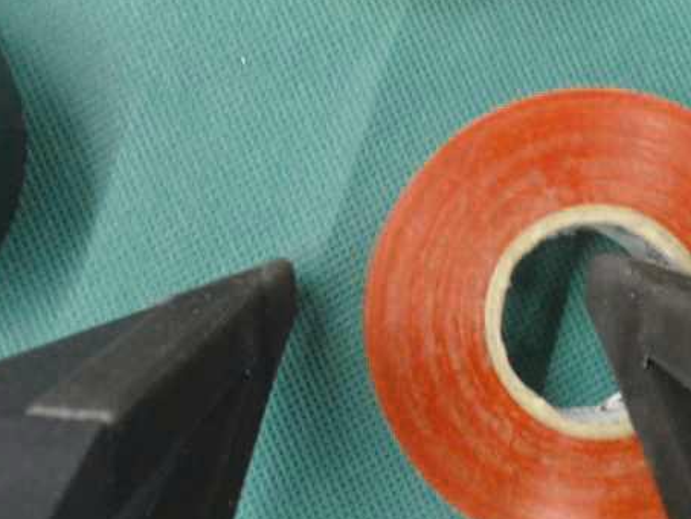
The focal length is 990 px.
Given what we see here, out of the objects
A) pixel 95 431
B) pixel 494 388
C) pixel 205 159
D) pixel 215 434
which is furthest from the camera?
pixel 205 159

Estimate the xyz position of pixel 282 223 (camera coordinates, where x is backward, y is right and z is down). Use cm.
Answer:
(-17.4, -1.1, -0.6)

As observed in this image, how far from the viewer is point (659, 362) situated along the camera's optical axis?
12.8 centimetres

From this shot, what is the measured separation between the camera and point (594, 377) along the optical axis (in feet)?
0.569

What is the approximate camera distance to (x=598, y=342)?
0.570 ft

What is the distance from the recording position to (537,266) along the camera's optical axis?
0.174 metres

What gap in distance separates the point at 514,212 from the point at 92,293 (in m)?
0.073

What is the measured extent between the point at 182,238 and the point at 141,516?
64mm

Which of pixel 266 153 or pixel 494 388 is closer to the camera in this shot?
pixel 494 388

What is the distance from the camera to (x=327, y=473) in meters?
0.172

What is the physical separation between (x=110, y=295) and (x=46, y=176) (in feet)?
0.077

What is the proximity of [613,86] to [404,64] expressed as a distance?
0.125 feet

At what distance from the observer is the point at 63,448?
0.083 meters

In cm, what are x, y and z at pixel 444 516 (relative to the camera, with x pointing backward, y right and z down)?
(-17.1, 1.7, 4.5)

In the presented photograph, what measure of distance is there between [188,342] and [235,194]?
0.066 meters

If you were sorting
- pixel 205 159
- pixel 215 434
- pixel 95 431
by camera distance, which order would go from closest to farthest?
pixel 95 431, pixel 215 434, pixel 205 159

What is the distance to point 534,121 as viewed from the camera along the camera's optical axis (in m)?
0.156

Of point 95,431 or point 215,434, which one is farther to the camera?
point 215,434

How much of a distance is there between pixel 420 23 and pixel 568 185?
0.043 m

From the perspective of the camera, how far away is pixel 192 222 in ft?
0.570

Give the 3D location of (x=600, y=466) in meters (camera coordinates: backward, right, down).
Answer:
(-0.154, 0.040, 0.032)

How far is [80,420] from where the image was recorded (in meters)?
0.088

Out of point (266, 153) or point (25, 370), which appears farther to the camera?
point (266, 153)
